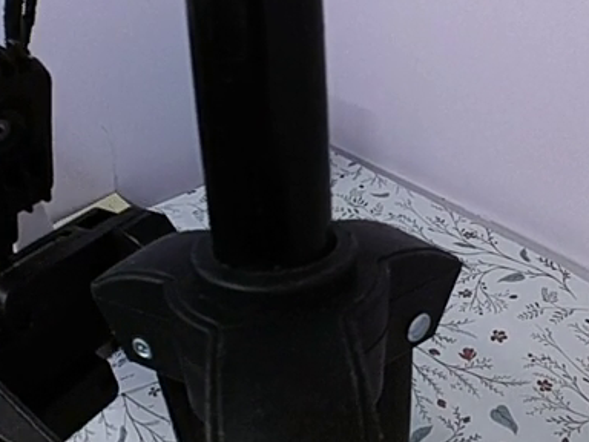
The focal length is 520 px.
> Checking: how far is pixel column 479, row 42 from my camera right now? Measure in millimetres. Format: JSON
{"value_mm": 572}
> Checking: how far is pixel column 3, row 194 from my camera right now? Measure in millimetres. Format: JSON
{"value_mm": 137}
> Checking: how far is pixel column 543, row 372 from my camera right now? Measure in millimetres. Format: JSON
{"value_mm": 433}
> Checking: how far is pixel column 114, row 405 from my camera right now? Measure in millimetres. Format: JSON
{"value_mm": 458}
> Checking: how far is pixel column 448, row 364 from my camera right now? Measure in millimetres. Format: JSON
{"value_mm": 462}
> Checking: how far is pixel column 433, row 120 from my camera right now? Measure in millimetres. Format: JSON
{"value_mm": 688}
